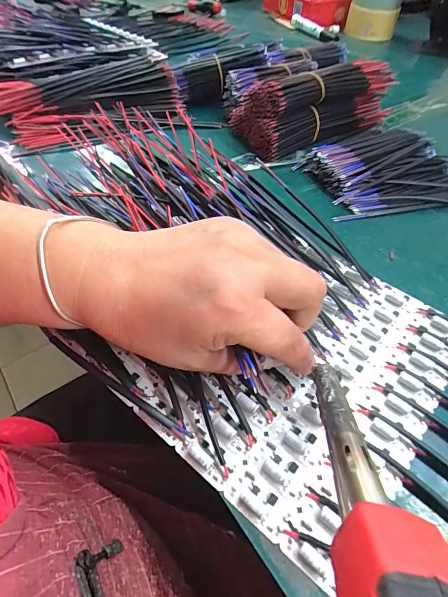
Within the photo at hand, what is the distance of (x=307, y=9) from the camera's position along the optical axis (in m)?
0.707

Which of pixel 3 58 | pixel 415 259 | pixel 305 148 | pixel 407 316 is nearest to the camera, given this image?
pixel 407 316

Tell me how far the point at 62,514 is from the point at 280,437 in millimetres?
133

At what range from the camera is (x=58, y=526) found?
197mm

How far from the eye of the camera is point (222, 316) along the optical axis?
16.4 centimetres

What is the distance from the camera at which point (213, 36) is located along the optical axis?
2.236ft

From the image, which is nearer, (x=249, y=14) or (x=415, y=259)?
(x=415, y=259)

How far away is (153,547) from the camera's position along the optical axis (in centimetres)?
23.1

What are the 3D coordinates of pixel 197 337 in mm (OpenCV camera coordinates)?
(-13, 19, 170)

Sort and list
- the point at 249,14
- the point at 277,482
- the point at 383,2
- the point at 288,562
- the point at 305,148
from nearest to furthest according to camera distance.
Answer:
the point at 288,562 → the point at 277,482 → the point at 305,148 → the point at 383,2 → the point at 249,14

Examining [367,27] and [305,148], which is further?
[367,27]

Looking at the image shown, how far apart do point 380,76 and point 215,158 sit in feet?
0.894

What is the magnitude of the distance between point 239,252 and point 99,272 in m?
0.075

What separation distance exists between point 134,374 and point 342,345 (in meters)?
0.142

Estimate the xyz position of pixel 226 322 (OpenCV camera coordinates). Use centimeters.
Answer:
(0.1, 1.1, 16.5)

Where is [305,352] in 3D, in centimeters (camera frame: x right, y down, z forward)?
(4.4, 3.0, 19.4)

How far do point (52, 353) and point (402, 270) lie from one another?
1.070 m

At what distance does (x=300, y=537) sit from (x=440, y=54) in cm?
86.0

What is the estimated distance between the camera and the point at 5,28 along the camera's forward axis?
494 millimetres

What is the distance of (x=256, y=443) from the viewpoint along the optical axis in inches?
7.96

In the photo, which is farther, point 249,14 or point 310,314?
point 249,14

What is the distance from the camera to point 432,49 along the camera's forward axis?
0.683 m

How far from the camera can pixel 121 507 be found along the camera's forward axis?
9.67 inches
